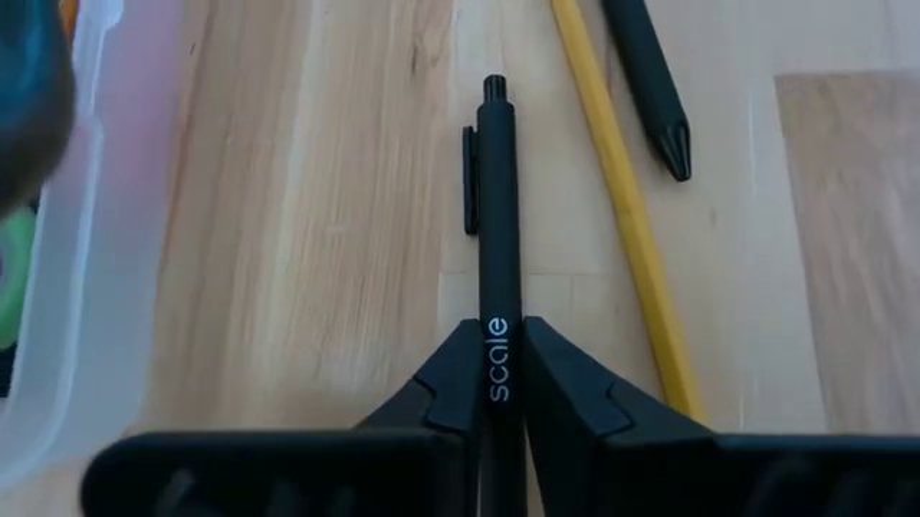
Query: Counting pixel columns from the left edge, does the yellow pencil near column 627, row 231 come after the middle column?
Result: yes
Query: Would the yellow pencil near column 627, row 231 survive a crop that discards the left half of the image?
Result: yes
